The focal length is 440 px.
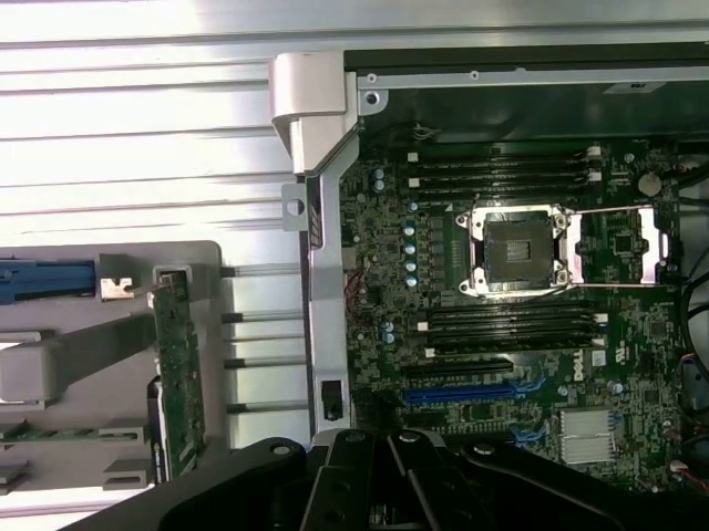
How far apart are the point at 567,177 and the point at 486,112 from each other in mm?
135

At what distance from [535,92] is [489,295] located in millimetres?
178

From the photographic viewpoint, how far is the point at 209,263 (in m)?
0.372

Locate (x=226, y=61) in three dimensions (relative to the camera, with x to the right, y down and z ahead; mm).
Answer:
(-109, -179, 371)

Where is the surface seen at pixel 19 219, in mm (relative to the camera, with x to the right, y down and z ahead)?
(-289, -44, 372)

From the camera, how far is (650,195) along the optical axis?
360mm

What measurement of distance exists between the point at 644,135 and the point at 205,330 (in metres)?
0.406

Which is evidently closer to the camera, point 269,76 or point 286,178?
point 269,76

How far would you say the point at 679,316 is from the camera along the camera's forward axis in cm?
36.9

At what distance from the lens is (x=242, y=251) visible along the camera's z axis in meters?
0.377

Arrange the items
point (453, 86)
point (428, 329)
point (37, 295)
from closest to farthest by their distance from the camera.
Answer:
point (453, 86)
point (37, 295)
point (428, 329)

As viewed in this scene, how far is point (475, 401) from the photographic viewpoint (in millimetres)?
367

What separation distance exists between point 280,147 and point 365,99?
17.8 centimetres

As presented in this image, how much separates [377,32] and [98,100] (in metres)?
0.246

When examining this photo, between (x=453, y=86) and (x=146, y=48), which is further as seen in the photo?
(x=146, y=48)

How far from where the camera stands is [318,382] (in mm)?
212

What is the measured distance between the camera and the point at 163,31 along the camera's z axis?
0.369 metres

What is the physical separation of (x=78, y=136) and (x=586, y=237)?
441mm

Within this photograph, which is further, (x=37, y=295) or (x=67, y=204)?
(x=67, y=204)

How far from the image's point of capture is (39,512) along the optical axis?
378 millimetres

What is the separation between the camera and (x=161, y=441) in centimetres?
29.8

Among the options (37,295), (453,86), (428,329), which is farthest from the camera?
(428,329)

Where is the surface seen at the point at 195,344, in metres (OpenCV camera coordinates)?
(-0.127, 0.060, 0.351)
